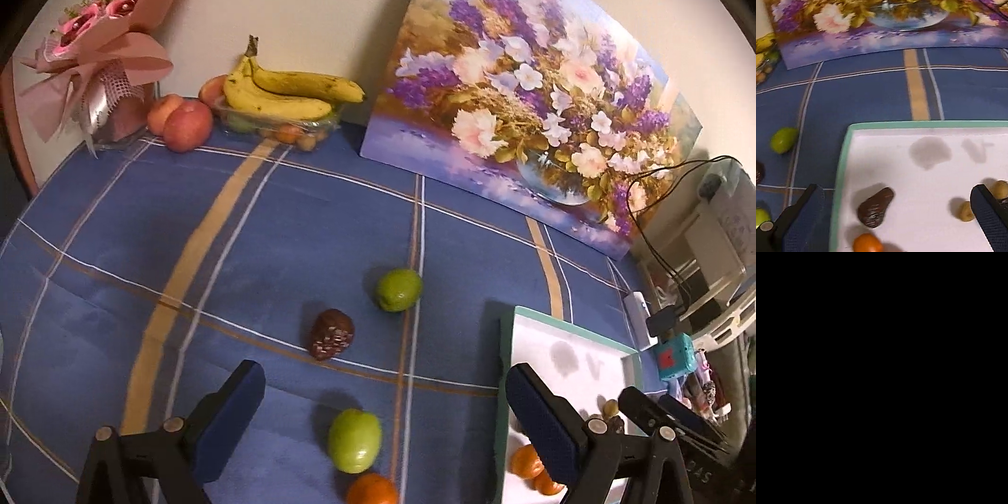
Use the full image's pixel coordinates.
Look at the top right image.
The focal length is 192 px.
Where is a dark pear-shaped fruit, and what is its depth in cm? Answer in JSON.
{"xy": [875, 207], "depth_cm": 20.6}
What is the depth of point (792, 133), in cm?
28.2
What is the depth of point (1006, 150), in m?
0.253
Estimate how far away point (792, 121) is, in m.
0.317
